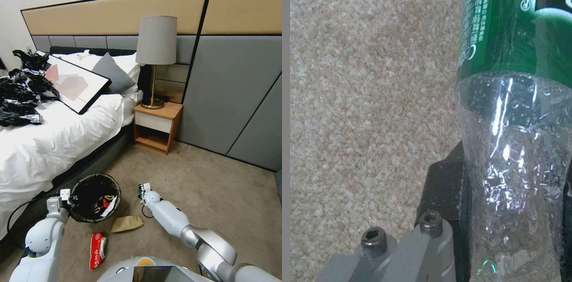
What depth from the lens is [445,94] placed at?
163 millimetres

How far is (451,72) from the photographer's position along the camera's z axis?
0.164 metres

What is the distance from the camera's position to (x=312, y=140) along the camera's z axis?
0.565ft

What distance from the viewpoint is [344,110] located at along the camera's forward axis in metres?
0.170

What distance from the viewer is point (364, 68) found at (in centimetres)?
16.9
